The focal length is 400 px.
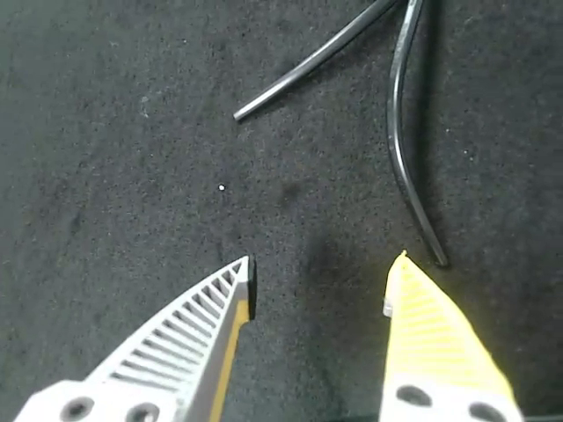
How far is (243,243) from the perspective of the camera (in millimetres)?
154

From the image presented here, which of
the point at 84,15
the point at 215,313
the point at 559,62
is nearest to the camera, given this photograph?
the point at 215,313

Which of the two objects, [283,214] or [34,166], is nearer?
[283,214]

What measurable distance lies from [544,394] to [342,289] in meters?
0.065

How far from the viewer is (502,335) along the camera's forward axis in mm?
122

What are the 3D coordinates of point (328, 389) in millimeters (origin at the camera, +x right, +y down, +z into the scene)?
(19, 62, 136)

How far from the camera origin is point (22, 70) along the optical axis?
0.694 ft

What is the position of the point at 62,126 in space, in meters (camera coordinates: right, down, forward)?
(-0.101, -0.039, 0.196)

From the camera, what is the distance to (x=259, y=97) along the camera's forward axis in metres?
0.161

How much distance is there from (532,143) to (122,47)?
0.574 feet

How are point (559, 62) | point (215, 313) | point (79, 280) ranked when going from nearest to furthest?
point (215, 313)
point (559, 62)
point (79, 280)

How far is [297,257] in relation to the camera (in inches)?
5.76

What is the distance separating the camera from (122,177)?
0.179 m

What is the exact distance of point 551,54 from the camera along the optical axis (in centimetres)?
12.9

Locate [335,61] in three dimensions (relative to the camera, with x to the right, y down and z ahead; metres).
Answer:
(0.025, -0.055, 0.153)

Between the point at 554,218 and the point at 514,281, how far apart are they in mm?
23

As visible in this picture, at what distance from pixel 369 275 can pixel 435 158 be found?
46 millimetres

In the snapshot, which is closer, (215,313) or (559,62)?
(215,313)

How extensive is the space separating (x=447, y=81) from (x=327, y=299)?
8.6 cm

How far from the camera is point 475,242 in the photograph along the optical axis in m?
0.128

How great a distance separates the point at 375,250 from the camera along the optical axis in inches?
5.42

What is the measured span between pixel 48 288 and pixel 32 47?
127 mm

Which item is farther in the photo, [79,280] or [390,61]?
[79,280]
